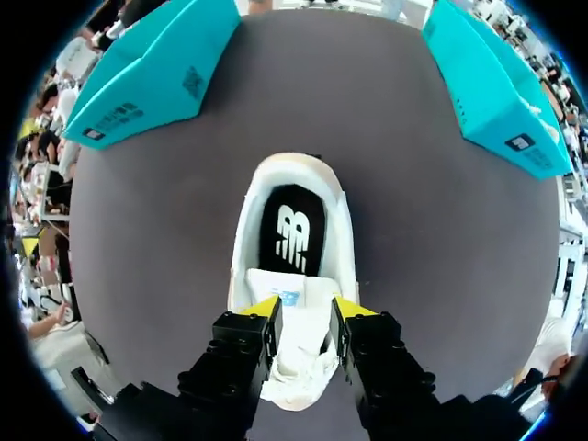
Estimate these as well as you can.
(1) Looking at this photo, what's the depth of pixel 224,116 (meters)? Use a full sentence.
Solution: From the viewpoint of this photo, pixel 224,116 is 0.22 m away.
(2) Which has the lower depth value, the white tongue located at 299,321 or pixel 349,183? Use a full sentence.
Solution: In the depth comparison of the white tongue located at 299,321 and pixel 349,183, the closer one is the white tongue located at 299,321.
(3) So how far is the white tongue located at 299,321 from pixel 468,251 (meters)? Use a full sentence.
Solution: A string stretched from the white tongue located at 299,321 to pixel 468,251 would measure 0.26 m.
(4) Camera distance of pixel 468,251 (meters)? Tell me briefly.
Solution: The camera sees pixel 468,251 at a depth of 0.21 m.
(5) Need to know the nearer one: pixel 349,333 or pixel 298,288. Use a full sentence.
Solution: Pixel 349,333 and pixel 298,288 differ in depth, and the closer of them is pixel 349,333.
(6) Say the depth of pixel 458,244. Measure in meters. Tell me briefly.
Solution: Pixel 458,244 is at a depth of 0.21 m.
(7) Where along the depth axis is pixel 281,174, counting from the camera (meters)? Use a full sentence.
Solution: From the viewpoint of this photo, pixel 281,174 is 0.10 m away.
